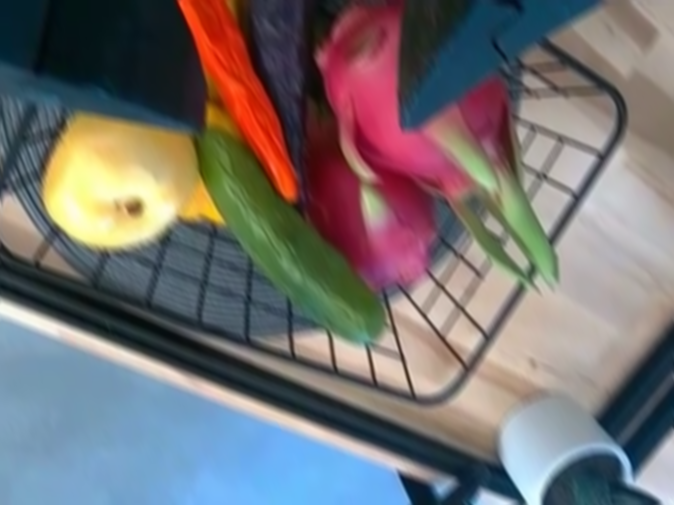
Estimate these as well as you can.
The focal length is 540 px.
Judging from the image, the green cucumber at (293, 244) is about 16 cm long.
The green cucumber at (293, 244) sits 31 cm from the camera.
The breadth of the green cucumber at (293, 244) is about 4 cm.
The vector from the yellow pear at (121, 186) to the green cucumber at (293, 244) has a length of 10 cm.
